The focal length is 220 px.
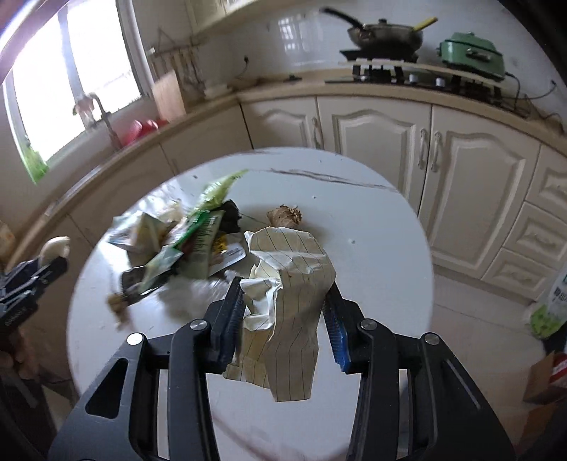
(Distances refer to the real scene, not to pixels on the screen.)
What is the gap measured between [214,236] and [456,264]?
3.108ft

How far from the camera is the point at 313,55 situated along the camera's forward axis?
3.140 feet

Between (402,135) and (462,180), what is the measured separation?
0.825 feet

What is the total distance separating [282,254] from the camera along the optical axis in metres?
0.11

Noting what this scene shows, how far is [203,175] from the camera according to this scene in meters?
0.43

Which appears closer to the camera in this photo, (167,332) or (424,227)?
(167,332)

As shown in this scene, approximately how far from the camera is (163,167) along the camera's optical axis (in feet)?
2.27

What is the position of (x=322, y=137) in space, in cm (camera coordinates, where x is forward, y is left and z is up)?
(75.6, -15.1, 34.2)

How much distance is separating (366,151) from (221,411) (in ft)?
2.55

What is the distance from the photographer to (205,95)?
1.11 m

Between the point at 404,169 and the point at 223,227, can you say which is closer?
the point at 223,227

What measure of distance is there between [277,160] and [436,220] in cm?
64.7

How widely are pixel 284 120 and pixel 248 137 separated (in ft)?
0.74

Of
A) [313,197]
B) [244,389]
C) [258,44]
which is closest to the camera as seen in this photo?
[244,389]

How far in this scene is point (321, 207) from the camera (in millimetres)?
268

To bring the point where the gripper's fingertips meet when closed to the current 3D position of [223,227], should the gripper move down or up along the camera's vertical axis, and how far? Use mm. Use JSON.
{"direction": "up", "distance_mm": 40}

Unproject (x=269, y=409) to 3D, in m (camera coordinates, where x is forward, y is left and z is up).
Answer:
(0.115, 0.009, -0.126)

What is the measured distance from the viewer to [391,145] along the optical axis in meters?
0.61

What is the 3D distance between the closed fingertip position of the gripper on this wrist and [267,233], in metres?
0.04

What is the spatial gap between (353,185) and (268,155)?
205 millimetres

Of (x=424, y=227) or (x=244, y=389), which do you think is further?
(x=424, y=227)

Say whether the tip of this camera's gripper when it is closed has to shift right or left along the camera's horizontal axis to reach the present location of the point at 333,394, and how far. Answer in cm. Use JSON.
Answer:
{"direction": "right", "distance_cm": 3.4}

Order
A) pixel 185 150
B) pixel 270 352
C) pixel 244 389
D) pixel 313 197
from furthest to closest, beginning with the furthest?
1. pixel 185 150
2. pixel 313 197
3. pixel 244 389
4. pixel 270 352

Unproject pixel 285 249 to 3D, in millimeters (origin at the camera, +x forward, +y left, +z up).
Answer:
(109, -2, -10)

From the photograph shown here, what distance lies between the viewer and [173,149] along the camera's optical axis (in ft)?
2.30

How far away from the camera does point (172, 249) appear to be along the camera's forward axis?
0.20 metres

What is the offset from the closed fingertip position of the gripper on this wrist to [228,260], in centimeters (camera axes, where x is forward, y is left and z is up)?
(9.0, 5.6, 0.5)
